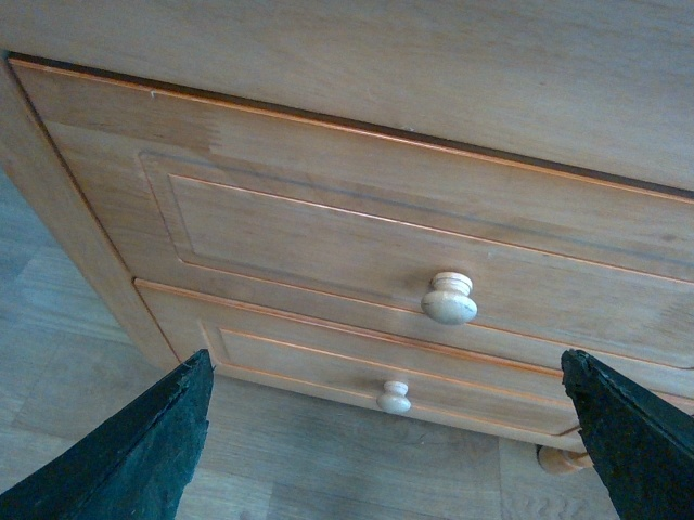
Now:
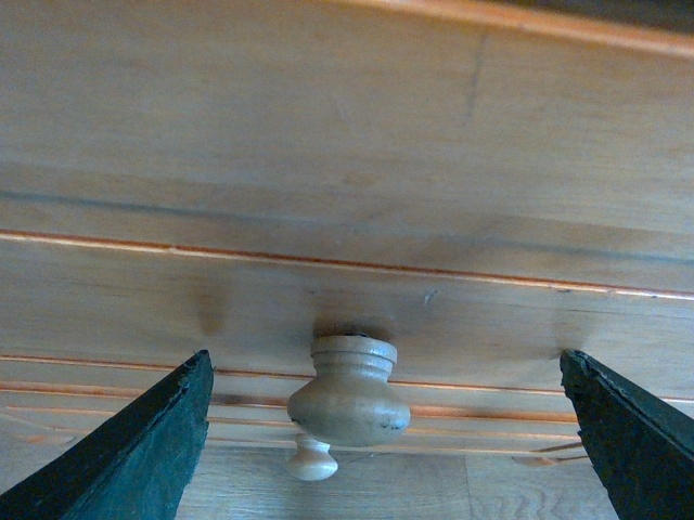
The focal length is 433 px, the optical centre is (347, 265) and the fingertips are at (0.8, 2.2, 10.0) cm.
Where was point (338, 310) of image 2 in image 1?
[447, 257]
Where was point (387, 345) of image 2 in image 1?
[467, 278]
